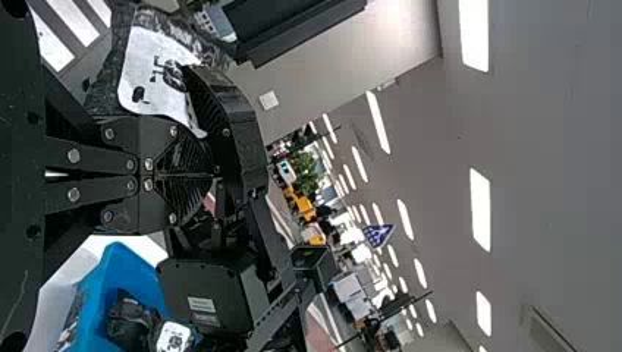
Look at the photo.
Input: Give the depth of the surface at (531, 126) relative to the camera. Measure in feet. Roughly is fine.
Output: It's 7 ft away.
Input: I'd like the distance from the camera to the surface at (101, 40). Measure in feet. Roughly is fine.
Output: The surface at (101, 40) sits about 10 ft away.
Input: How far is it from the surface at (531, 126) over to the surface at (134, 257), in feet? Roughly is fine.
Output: Close to 8 ft.
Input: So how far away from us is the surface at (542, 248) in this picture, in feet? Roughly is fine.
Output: Its depth is about 9 ft.
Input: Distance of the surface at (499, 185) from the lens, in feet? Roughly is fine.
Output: Depth: 9 ft.
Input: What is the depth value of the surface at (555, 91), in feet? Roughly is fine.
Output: I'd say 6 ft.
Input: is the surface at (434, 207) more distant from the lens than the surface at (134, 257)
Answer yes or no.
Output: Yes
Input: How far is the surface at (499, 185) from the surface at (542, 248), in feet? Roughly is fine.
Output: 2 ft or so.
